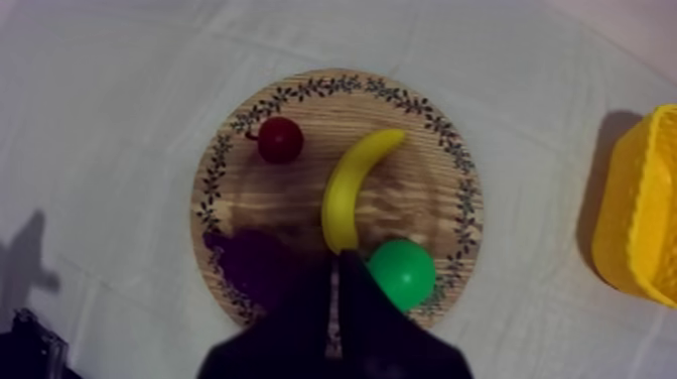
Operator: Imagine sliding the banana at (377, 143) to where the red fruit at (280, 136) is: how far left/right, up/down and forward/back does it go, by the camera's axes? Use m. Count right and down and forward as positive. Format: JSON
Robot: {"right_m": -0.093, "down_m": -0.006, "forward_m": -0.008}
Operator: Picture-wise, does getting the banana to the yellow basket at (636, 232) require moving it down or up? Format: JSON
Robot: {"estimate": "down"}
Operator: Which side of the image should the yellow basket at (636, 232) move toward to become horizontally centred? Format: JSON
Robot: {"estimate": "left"}
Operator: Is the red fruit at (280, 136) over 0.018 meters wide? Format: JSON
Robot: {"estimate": true}
